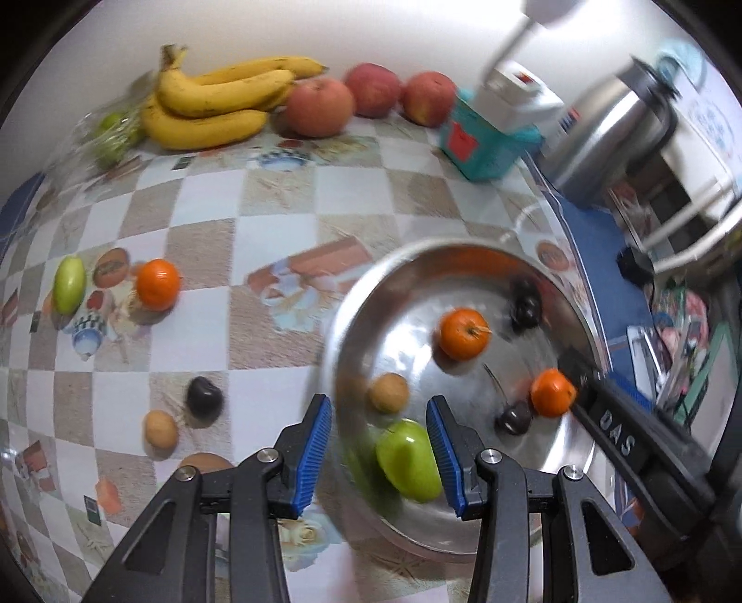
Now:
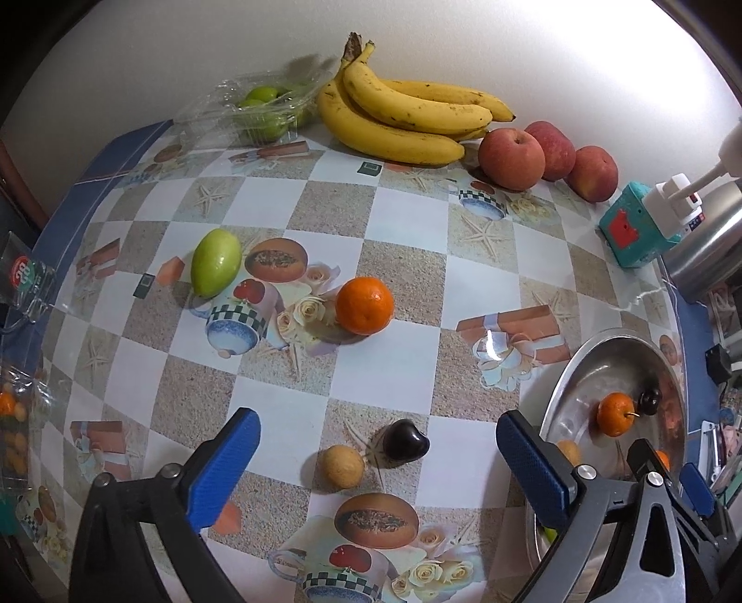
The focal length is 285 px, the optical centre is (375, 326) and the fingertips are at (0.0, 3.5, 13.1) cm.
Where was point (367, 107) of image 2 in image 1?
[175, 109]
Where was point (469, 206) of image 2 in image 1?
[269, 165]
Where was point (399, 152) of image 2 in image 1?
[208, 138]
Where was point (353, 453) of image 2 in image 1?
[160, 415]
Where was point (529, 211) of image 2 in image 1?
[339, 151]
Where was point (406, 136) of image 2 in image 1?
[211, 122]
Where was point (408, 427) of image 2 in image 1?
[198, 384]
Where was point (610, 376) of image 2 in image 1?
[456, 294]
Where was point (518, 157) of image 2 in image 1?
[313, 103]
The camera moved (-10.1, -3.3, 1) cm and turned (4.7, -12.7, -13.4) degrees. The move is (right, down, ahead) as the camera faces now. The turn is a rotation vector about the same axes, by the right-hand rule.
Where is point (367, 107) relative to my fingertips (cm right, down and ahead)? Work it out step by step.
Match in image 1: (175, 109)
Lens distortion: too large to triangulate
Depth ≈ 22.2 cm
Right of the camera ≈ -0.8 cm
Down from the camera ≈ -21.7 cm
Offset = (right, down, depth) − fingertips = (-0.8, -21.7, 22.2) − (0.0, 3.5, 13.1) = (-0.8, -25.2, 9.1) cm
Would the fingertips close on that exact spot? no
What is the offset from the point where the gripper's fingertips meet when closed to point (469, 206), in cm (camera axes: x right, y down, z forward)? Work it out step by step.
Match in image 1: (269, 165)
Lens distortion: too large to triangulate
Depth ≈ 24.1 cm
Right of the camera ≈ 8.8 cm
Down from the camera ≈ -11.3 cm
Offset = (right, down, depth) − fingertips = (8.8, -11.3, 24.1) − (0.0, 3.5, 13.1) = (8.8, -14.8, 11.0) cm
Would the fingertips close on that exact spot? no
